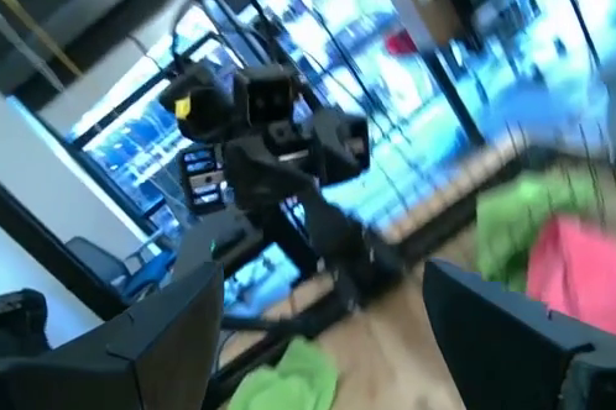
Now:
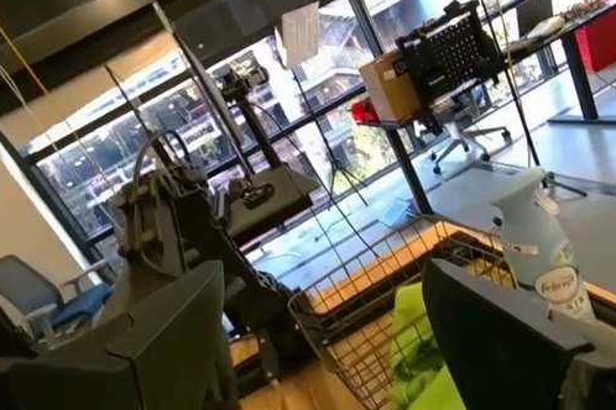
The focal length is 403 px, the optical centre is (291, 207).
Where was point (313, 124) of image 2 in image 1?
[344, 67]
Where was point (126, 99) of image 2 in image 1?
[158, 67]
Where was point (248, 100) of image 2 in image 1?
[280, 45]
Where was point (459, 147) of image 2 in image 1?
[506, 68]
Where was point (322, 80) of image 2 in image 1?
[348, 22]
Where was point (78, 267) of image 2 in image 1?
[138, 240]
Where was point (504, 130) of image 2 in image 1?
[556, 39]
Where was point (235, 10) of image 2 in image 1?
out of view
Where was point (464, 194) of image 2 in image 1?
[519, 113]
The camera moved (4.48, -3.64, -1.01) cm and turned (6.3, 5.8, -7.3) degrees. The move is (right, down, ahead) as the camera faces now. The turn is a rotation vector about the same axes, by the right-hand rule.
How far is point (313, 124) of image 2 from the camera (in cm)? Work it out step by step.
Same point in image 1: (344, 67)
Lens distortion: small
Without the rotation = (344, 67) rotated by (-6.3, -5.8, 7.3) degrees = (316, 121)
Parallax in x = 316 − 313 = 3 px, too small to triangulate
Depth ≈ 364.4 cm
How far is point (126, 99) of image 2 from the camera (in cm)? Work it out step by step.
Same point in image 1: (158, 67)
Lens distortion: small
Without the rotation = (158, 67) rotated by (-6.3, -5.8, 7.3) degrees = (133, 93)
Parallax in x = 133 − 126 = 7 px, too small to triangulate
Depth ≈ 339.1 cm
